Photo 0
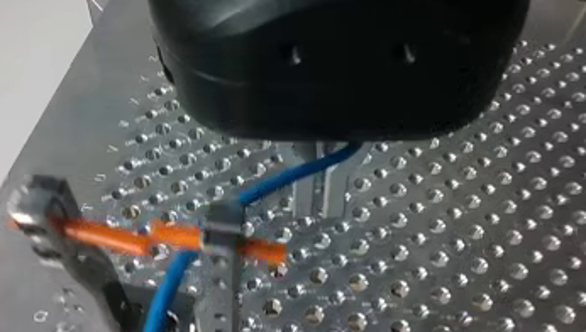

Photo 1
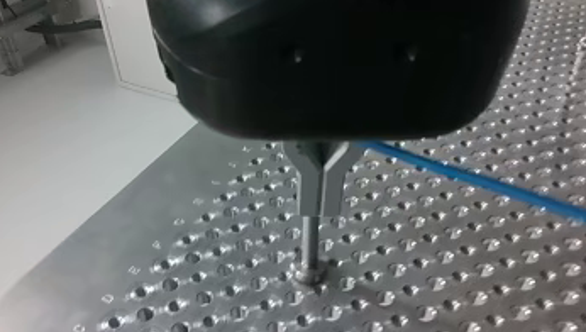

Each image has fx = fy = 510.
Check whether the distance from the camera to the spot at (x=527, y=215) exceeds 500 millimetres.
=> No.
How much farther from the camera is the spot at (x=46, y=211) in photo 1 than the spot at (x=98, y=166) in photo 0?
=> 999 millimetres.
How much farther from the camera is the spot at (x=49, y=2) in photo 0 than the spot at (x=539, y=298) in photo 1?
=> 1191 millimetres.
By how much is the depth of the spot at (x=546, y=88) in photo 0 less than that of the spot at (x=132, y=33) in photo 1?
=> 1206 millimetres.
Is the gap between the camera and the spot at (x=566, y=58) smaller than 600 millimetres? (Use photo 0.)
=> Yes.
